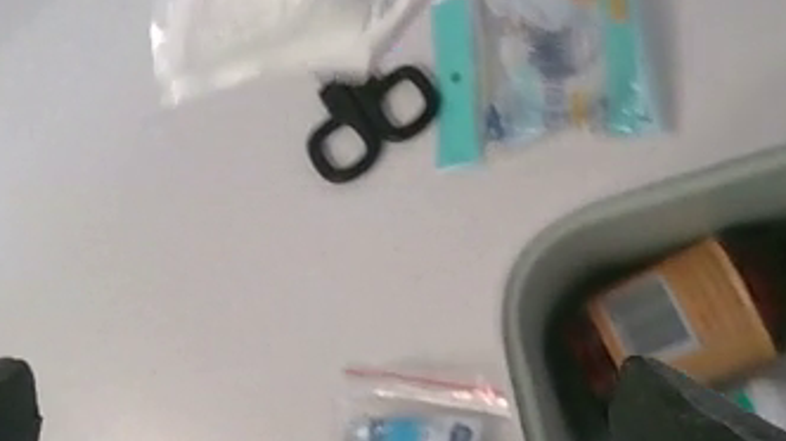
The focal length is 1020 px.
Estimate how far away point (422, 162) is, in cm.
43.5
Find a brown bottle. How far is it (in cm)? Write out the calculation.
Pixel: (706, 314)
Edge pixels: (697, 242), (756, 369)
Size in pixels = sqrt((756 - 697)^2 + (369 - 242)^2) = 140 px
True size ≈ 4.5 cm
Distance = focal length * true size / size in pixels = 1020 * 4.5 / 140 = 32.8 cm
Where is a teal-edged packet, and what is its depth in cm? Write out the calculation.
Pixel: (545, 46)
Edge pixels: (438, 80), (654, 59)
Size in pixels = sqrt((654 - 438)^2 + (80 - 59)^2) = 217 px
True size ≈ 9.0 cm
Distance = focal length * true size / size in pixels = 1020 * 9.0 / 217 = 42.3 cm
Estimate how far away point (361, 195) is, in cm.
44.3
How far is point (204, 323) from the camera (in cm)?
45.5
